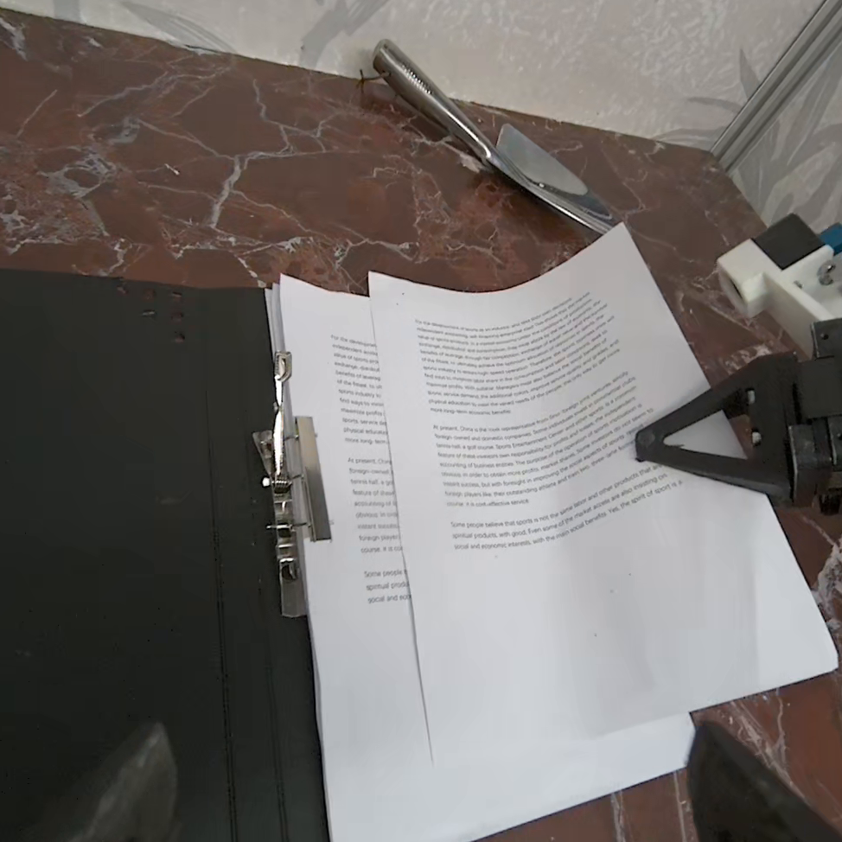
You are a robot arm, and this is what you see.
Is the gripper more to the left than the paper at [612, 589] is?

Yep.

In which direction and by how much should the end effector translate sideways to align with the metal clip, in cm?

Relative to the jaws, the side-to-side position of the metal clip is 7.3cm left.

Give me the range from the camera to the metal clip. Use cm.

The distance from the camera to the metal clip is 32.4cm.

From the camera, how far is the paper at [612, 589], in cm?

The paper at [612, 589] has a depth from the camera of 33.3cm.

